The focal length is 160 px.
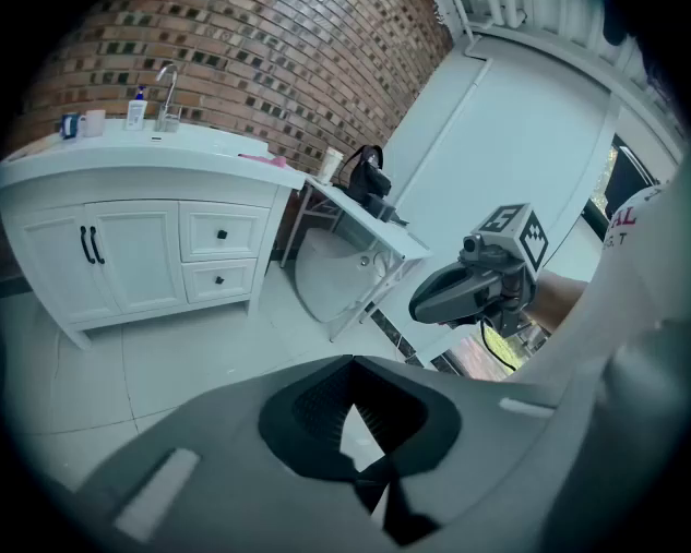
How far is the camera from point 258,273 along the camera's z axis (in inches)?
28.93

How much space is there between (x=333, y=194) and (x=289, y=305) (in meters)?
0.771

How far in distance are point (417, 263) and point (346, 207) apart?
619 mm

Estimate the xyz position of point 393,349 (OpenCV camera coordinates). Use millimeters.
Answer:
(400, 617, 1287)

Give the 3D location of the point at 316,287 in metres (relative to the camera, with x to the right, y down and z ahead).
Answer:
(-0.192, 0.071, 1.060)

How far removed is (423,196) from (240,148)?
119.8cm

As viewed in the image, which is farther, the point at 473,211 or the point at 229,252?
the point at 473,211

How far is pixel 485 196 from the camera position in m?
0.828

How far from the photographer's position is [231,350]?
2.294 feet

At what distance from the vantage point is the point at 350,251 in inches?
41.90

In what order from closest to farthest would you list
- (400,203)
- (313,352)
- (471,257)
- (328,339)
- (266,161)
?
(471,257) → (266,161) → (313,352) → (328,339) → (400,203)

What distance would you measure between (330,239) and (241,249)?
636mm

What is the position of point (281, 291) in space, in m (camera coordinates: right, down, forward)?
(-0.468, 0.112, 1.154)

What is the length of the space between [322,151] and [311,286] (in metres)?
0.929

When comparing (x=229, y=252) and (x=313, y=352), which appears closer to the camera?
(x=229, y=252)

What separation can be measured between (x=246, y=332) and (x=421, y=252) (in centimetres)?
103.6

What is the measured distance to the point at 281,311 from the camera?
3.399 ft

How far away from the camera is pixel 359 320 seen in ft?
4.428

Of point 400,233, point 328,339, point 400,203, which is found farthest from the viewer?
point 400,203

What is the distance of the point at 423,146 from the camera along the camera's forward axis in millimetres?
1015

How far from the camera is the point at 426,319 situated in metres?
0.172

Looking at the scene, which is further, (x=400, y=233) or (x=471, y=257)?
(x=400, y=233)

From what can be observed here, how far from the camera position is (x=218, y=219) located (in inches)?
17.69
